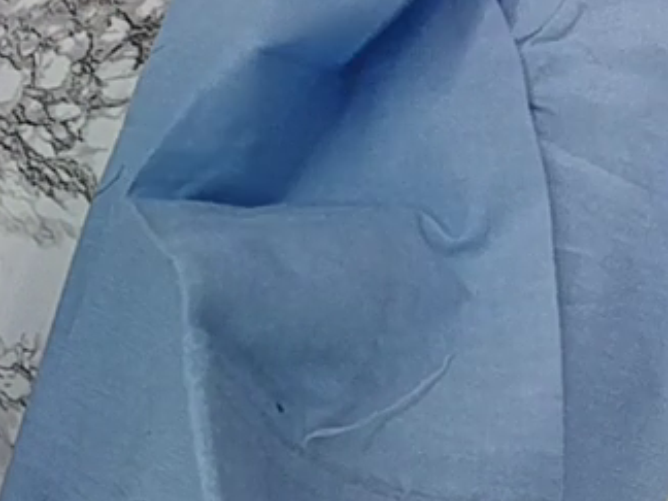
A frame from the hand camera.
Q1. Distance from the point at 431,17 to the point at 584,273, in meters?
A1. 0.110 m

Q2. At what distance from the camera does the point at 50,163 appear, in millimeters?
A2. 348 mm

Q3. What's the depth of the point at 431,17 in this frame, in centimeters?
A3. 26.1 cm

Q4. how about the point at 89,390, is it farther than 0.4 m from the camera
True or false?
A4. False

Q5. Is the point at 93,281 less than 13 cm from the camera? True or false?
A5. False

